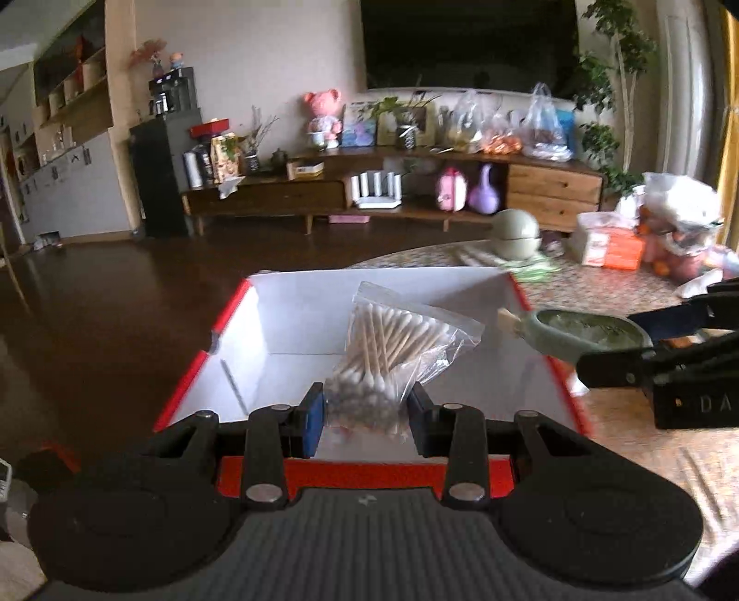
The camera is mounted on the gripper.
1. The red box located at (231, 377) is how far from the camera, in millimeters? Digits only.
301
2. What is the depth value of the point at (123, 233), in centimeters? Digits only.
236.4
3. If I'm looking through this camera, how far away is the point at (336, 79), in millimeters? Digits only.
1712
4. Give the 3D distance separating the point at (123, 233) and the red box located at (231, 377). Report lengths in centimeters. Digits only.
291.2
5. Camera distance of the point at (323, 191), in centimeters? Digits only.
181.0
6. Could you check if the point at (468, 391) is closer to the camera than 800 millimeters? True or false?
True
